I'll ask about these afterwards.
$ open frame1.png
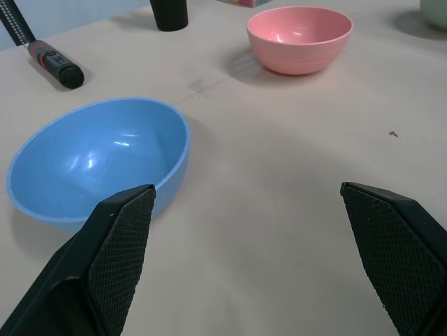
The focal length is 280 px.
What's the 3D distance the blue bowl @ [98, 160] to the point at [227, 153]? 12.9 cm.
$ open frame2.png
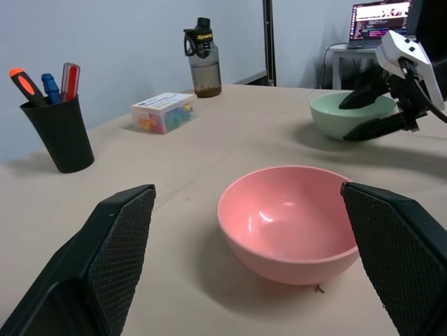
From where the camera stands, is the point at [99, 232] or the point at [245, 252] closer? The point at [99, 232].
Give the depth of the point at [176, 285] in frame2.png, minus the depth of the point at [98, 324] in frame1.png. 18.8 cm.
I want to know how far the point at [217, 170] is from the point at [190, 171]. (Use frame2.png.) 4.2 cm.
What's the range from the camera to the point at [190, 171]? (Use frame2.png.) 43.0 cm.
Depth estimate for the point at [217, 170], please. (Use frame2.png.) 42.3 cm.
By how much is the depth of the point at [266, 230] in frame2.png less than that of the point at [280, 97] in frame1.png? 6.2 cm.
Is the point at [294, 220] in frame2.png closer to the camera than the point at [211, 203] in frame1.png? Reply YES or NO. NO.
